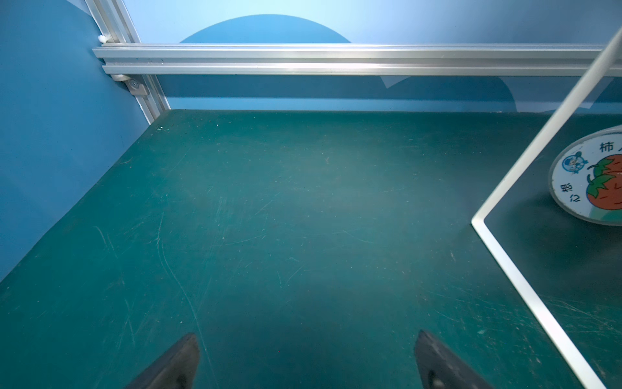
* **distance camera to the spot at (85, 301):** 6.9 inches
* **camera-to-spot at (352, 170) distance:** 10.6 inches
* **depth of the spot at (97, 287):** 7.1 inches
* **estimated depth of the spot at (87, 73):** 12.0 inches
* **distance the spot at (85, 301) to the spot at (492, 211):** 13.9 inches
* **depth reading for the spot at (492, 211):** 7.8 inches
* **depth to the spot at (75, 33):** 11.3 inches
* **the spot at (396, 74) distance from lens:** 12.3 inches
